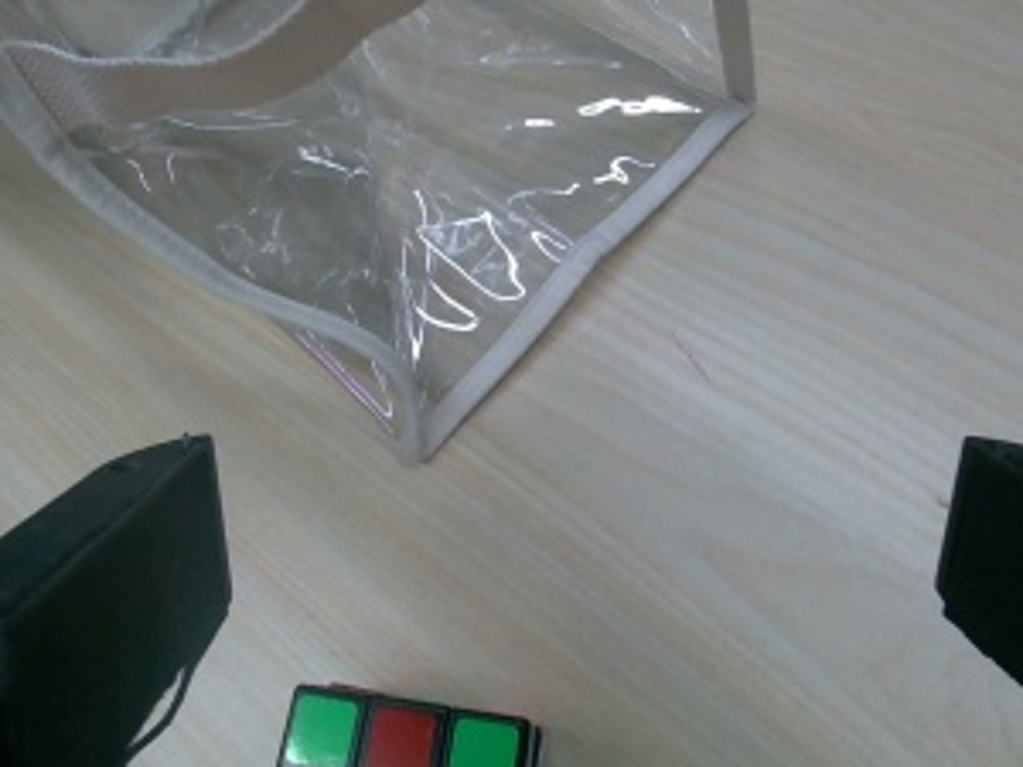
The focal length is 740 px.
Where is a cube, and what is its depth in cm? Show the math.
Pixel: (383, 758)
Endpoints: (281, 751), (537, 751)
Size in the image = 537 - 281 = 256 px
Physical size: about 5.7 cm
Distance = focal length * physical size / size in the image = 740 * 5.7 / 256 = 16.5 cm
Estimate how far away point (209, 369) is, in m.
0.273
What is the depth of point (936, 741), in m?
0.204
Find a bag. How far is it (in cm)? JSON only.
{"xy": [383, 161], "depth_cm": 30.6}
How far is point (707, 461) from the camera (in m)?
0.243
